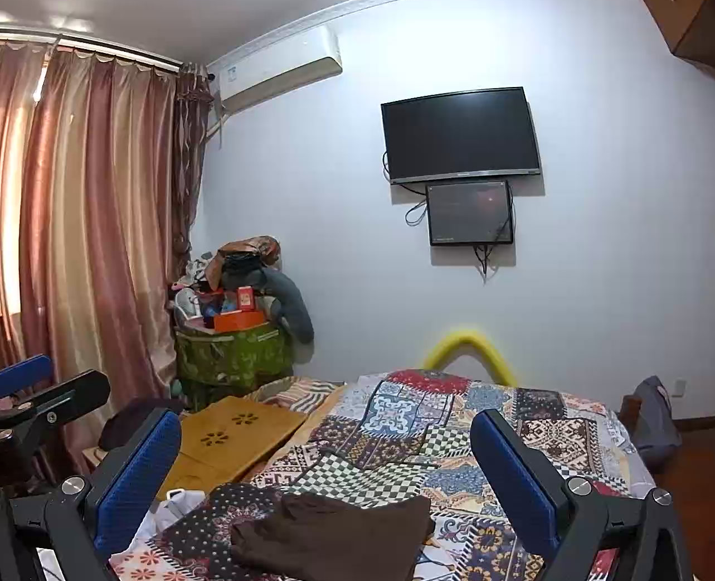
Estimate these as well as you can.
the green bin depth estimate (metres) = 1.63
